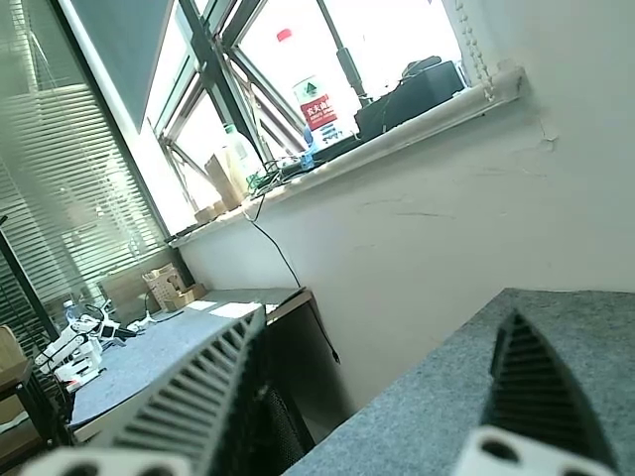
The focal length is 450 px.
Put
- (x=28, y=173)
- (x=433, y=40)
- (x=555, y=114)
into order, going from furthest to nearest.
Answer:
1. (x=28, y=173)
2. (x=433, y=40)
3. (x=555, y=114)

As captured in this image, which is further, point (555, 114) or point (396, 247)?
point (396, 247)

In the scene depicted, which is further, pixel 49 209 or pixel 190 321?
pixel 49 209

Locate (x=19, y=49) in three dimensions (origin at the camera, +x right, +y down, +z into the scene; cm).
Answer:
(-150.1, -96.3, 226.4)

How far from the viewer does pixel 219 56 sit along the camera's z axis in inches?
59.18

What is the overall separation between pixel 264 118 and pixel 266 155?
0.127 m

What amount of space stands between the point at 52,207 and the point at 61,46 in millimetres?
855

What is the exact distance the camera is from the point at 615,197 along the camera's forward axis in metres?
0.496

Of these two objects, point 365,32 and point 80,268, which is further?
point 80,268

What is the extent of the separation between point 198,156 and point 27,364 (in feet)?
3.735

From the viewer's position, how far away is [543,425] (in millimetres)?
78

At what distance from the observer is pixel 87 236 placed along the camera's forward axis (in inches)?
90.12

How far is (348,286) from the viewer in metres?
1.085

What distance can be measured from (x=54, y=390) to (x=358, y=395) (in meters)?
0.906

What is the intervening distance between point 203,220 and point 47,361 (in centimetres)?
86.1

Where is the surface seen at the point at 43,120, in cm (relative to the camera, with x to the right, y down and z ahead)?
(-137.6, -59.9, 227.3)

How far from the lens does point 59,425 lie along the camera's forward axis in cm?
127.7

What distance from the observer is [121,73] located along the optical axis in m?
2.167

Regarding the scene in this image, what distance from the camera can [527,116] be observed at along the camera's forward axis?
0.546 meters

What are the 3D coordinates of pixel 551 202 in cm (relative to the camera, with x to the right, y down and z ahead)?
(29.6, -4.5, 56.4)

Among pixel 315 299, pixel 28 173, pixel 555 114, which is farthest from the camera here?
pixel 28 173

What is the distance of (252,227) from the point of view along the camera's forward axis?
1439 mm

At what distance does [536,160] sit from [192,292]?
1.874m
